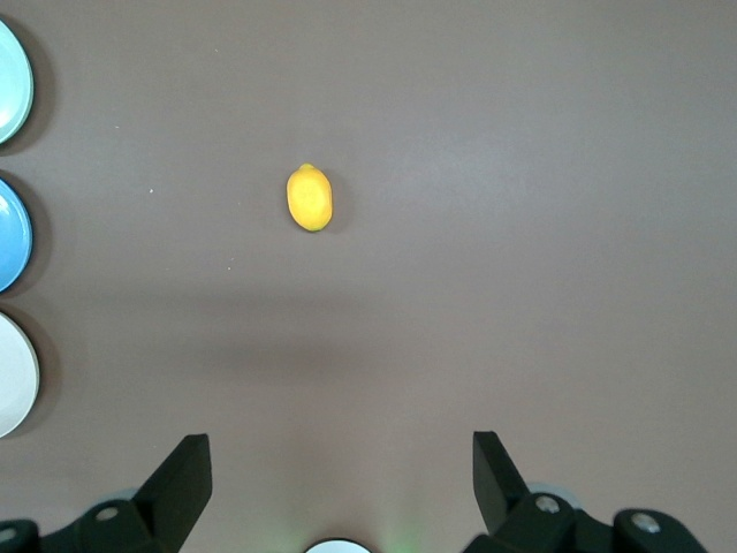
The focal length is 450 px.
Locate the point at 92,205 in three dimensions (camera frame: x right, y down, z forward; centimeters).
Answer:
(-41.5, -10.8, 65.7)

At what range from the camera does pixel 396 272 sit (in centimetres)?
65.6

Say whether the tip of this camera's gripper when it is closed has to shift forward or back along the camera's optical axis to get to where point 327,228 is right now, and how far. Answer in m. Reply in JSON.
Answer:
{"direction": "forward", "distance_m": 0.487}

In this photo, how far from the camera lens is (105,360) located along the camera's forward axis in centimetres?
68.9

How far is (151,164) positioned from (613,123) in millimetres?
662

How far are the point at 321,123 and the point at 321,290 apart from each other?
0.788 feet

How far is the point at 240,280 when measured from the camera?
2.183 feet

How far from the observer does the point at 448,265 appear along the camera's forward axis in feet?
2.14

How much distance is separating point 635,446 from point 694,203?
373 millimetres

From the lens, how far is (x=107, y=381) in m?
0.69

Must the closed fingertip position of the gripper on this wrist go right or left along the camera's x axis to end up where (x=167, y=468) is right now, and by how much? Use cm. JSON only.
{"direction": "left", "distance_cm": 4.7}

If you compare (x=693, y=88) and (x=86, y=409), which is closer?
(x=693, y=88)

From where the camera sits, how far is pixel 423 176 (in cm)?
63.6

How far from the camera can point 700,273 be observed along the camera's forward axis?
641 mm

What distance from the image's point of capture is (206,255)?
662mm

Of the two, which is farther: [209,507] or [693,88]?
[209,507]

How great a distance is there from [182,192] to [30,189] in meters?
0.23

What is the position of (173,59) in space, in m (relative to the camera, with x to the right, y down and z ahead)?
(-0.280, -0.310, 0.625)

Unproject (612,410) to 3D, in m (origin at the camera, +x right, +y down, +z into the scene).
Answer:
(0.366, 0.202, 0.673)

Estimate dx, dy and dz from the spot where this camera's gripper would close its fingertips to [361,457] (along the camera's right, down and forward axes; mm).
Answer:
(-5, 222, 534)

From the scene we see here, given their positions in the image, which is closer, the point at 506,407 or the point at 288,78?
the point at 288,78

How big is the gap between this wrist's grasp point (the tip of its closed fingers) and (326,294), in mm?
505

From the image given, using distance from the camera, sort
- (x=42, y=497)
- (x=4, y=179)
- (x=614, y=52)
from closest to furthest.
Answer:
(x=614, y=52) < (x=4, y=179) < (x=42, y=497)

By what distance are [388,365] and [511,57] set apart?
1.552ft

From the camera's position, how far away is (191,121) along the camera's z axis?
63.7 cm

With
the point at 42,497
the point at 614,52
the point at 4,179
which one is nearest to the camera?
the point at 614,52

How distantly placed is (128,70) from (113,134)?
92 millimetres
